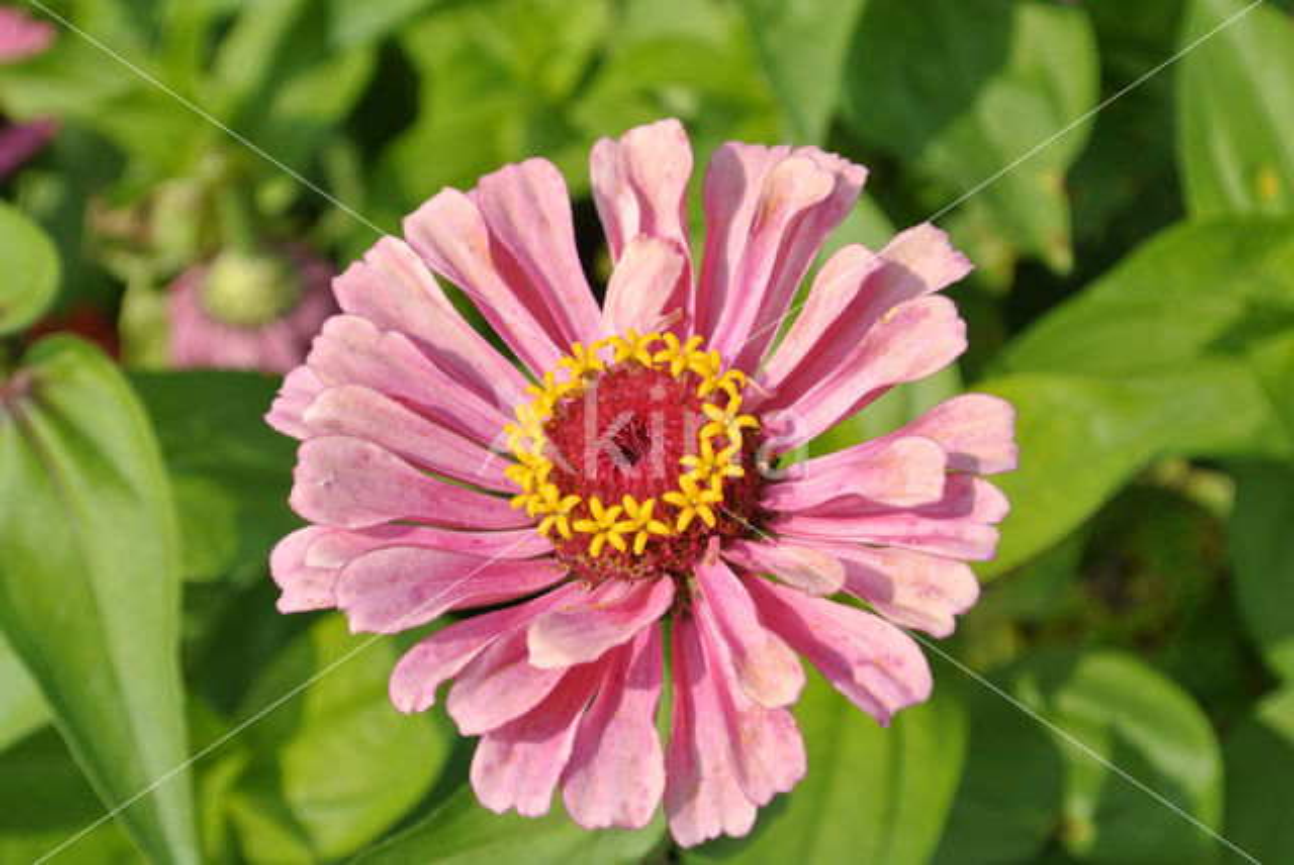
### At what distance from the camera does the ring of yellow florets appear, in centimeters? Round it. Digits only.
17

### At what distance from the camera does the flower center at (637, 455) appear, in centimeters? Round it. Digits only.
17

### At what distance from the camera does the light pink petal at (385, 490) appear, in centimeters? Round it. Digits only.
16

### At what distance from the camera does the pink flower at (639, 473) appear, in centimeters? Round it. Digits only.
17

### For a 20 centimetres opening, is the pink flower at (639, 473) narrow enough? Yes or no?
Yes.

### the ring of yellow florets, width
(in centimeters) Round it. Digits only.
2

